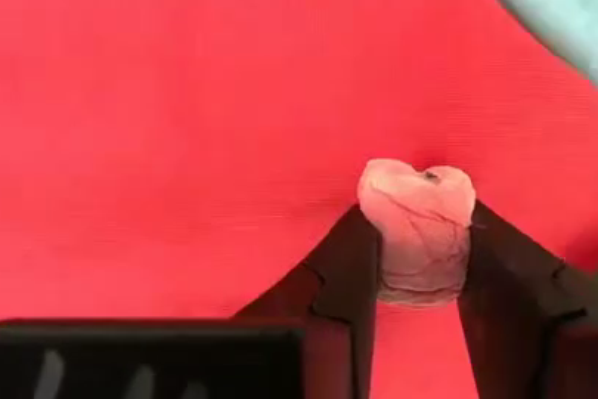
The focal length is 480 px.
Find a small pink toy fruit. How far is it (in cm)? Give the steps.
Location: (415, 219)
Edge pixels: (403, 304), (419, 172)
Apparent span = sqrt((419 - 403)^2 + (304 - 172)^2) = 133 px
Physical span: about 2.6 cm
Depth = focal length * physical span / apparent span = 480 * 2.6 / 133 = 9.4 cm
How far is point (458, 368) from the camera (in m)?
0.08
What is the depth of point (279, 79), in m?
0.12
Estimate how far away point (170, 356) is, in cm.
3.5
